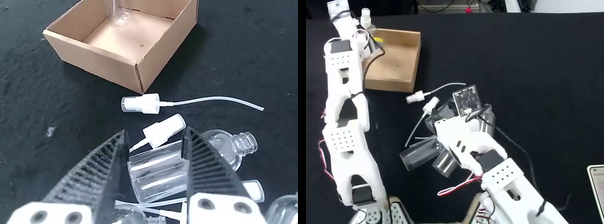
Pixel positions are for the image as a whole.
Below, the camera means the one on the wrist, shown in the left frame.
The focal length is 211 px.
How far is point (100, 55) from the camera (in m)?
0.240
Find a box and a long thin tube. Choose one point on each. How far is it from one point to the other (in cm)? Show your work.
Box: at (91, 53), depth ≈ 25.0 cm
Long thin tube: at (218, 98), depth ≈ 24.0 cm
Offset across the image ≈ 15.6 cm
Depth offset = 25.0 − 24.0 = 1.0 cm
Straight-line distance = √(offset across the image² + depth offset²) = √(15.6² + 1.0²) = 15.6 cm
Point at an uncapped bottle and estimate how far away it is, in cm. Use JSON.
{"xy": [233, 144], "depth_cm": 18.7}
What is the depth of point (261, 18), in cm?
30.4
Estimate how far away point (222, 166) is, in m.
0.101
